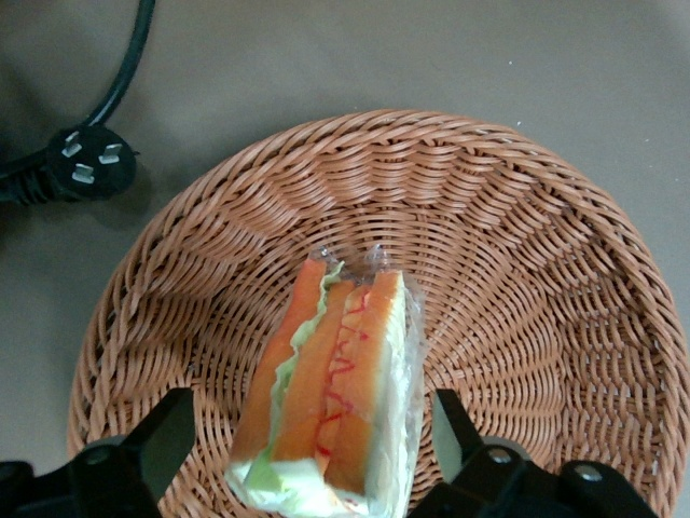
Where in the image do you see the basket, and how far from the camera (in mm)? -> 518,271, 239mm
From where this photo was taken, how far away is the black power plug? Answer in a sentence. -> The depth is 199mm.
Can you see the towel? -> No
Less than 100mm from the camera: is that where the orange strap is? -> I don't see an orange strap.
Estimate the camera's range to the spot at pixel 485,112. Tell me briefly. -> Approximately 249mm.
